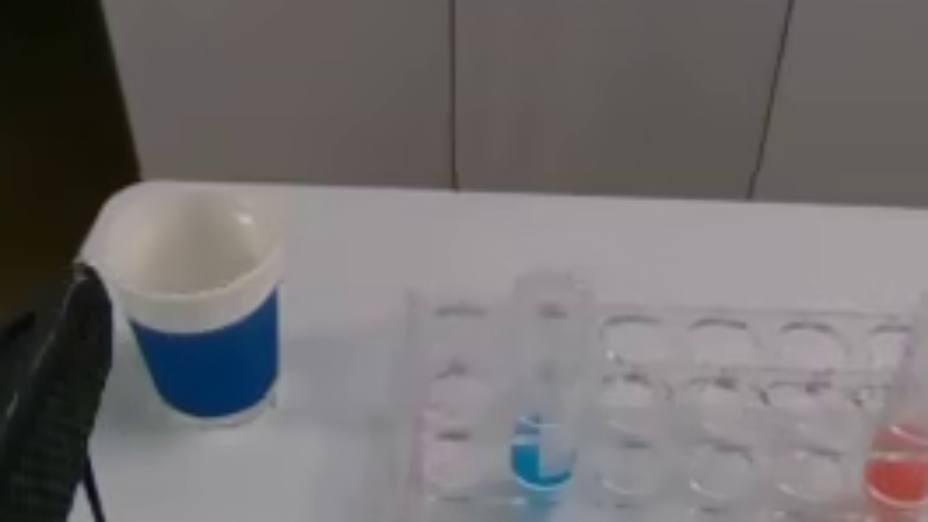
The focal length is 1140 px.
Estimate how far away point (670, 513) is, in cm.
48.5
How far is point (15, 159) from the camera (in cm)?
207.4
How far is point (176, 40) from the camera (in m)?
1.267
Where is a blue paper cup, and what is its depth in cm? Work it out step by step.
Pixel: (194, 243)
Endpoints: (183, 414), (191, 190)
Span in the image = sqrt((191 - 183)^2 + (414 - 190)^2) = 224 px
Real span: about 10.3 cm
Distance = focal length * real span / span in the image = 1140 * 10.3 / 224 = 52.4 cm
